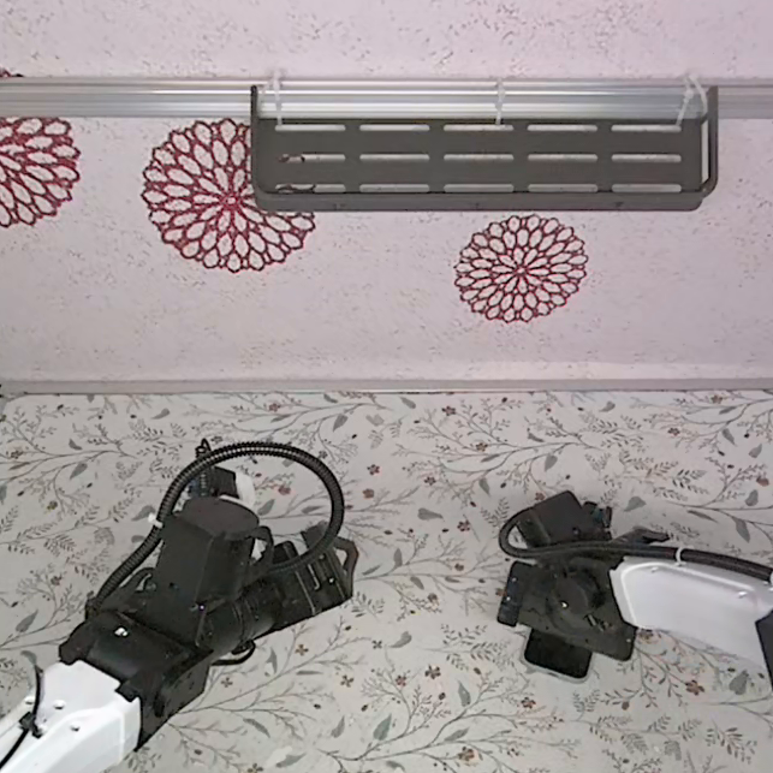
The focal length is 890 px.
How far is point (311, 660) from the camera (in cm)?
98.2
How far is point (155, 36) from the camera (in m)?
0.903
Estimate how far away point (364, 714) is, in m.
0.937
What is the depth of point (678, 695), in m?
0.953
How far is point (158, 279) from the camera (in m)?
1.145
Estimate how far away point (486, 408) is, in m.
1.220
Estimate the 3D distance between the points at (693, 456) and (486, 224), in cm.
40.6
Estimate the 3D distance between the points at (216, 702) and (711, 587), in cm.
54.2
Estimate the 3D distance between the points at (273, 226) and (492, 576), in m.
0.495
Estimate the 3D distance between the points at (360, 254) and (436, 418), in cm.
24.0
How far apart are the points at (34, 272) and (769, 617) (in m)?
0.947
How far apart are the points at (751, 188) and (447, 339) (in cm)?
41.6
